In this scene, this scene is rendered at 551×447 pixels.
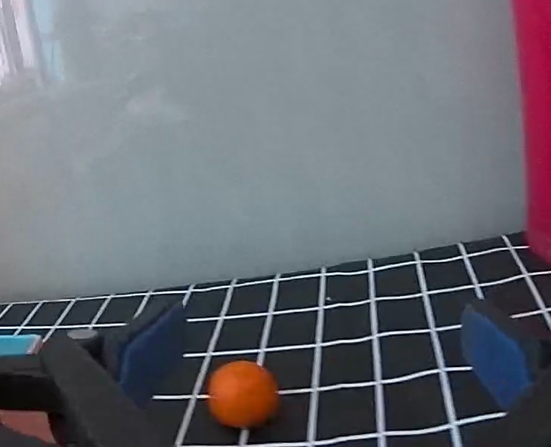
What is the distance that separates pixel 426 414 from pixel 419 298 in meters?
0.122

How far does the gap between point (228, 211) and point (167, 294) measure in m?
0.091

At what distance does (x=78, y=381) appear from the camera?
0.079 meters

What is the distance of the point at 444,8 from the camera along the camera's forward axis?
0.414m

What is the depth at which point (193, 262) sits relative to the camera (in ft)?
1.702

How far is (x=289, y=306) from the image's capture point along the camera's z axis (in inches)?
16.78

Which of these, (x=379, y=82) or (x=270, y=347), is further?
(x=379, y=82)

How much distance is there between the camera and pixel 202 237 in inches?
20.05

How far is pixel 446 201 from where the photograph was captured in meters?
0.472

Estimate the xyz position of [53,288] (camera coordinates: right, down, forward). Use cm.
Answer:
(-23.1, 6.9, 55.1)

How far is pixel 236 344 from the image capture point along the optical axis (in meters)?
0.392

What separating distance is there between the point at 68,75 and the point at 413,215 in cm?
33.0

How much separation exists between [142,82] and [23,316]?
0.243m

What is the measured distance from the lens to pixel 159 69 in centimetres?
45.8

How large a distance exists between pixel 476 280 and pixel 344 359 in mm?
123

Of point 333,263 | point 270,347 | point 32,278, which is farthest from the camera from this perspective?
point 32,278

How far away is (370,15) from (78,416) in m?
0.414

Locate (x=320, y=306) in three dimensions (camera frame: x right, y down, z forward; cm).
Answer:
(3.3, 6.2, 41.7)

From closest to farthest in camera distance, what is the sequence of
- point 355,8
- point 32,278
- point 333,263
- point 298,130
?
point 355,8, point 298,130, point 333,263, point 32,278

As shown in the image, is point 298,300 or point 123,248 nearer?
point 298,300

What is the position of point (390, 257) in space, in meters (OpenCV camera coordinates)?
(0.095, 0.029, 0.462)

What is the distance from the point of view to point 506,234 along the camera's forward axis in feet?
1.524
